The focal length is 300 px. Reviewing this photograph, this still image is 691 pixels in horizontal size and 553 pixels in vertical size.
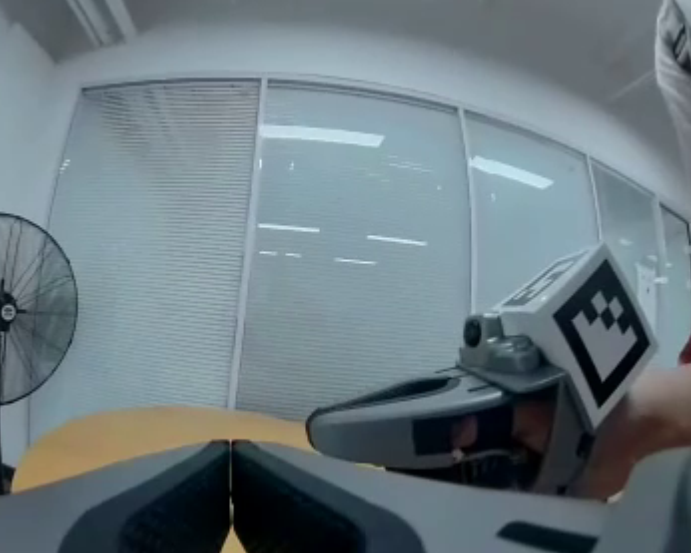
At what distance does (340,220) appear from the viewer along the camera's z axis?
1.52 metres

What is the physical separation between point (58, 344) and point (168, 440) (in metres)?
0.76

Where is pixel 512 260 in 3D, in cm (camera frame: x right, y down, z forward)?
(96.4, -9.9, 179.5)

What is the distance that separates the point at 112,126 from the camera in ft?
4.10

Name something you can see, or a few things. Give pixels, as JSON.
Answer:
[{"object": "glass wall", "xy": [360, 260]}]

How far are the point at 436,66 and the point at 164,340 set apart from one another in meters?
2.26

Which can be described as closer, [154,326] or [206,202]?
[154,326]

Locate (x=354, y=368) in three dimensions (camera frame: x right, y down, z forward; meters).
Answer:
(0.055, 0.434, 1.448)

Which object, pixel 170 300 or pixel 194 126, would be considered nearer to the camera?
pixel 170 300

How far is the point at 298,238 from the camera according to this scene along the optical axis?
1.45 meters

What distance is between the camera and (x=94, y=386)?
3.522 ft

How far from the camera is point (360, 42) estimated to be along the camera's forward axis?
1703 millimetres

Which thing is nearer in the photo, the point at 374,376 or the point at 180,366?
the point at 180,366

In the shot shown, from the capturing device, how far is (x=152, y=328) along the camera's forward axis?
120.0 cm

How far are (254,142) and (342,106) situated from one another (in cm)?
53.3

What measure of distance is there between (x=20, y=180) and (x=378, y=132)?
80.82 inches

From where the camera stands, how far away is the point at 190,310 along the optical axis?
49.77 inches

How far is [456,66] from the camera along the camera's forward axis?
1.87m
